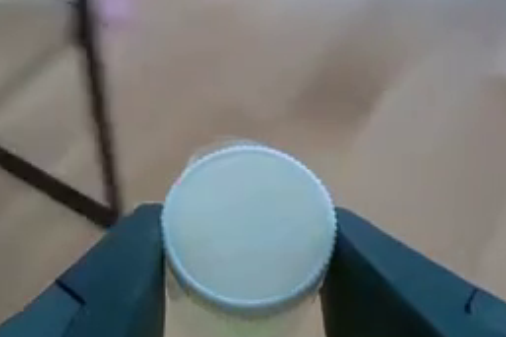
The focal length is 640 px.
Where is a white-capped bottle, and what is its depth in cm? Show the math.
Location: (245, 233)
Opposite edges: (165, 198), (316, 295)
Span in the image = √((316 − 165)² + (295 − 198)²) = 179 px
Actual span ≈ 2.7 cm
Depth = focal length × actual span / span in the image = 640 × 2.7 / 179 = 9.7 cm
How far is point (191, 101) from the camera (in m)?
0.418
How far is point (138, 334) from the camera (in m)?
0.075
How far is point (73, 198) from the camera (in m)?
0.363
